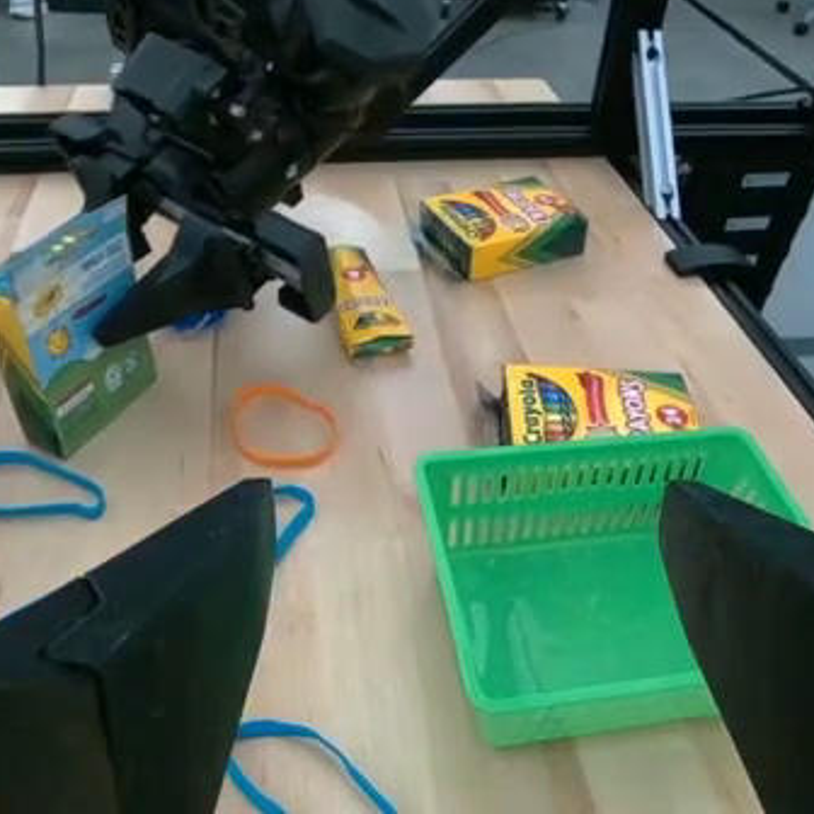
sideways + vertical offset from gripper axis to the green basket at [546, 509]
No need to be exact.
You'd move 5 cm right and 12 cm down.

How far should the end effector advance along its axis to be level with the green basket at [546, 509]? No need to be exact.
22 cm or so.

